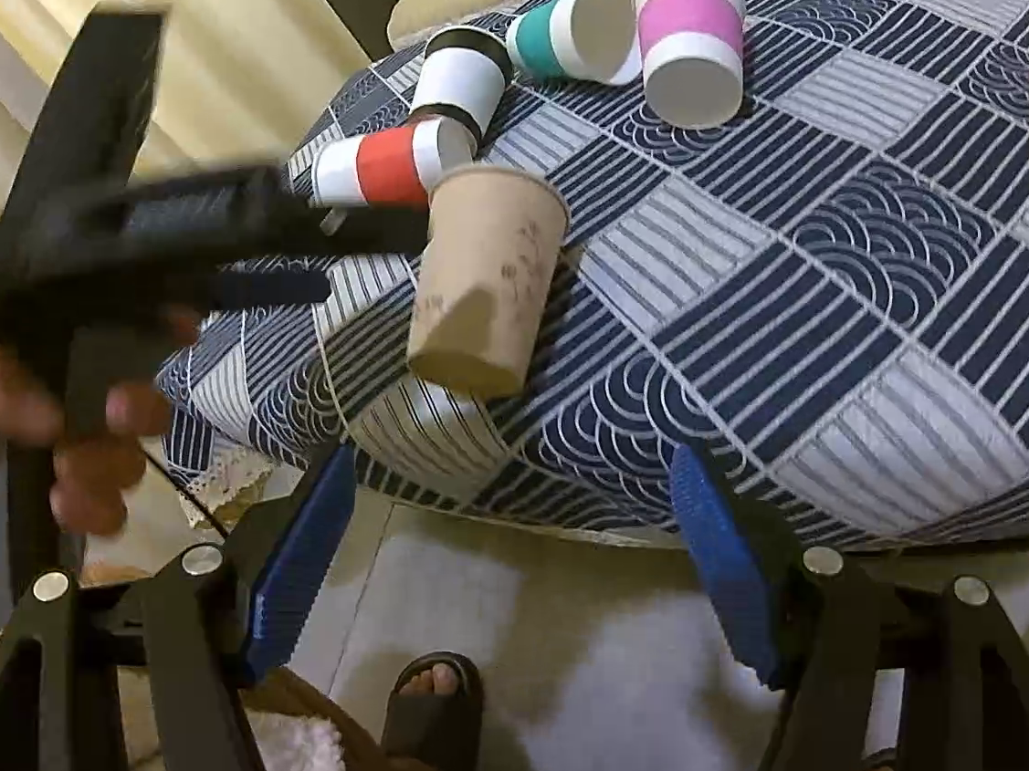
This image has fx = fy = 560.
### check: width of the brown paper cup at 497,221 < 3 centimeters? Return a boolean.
False

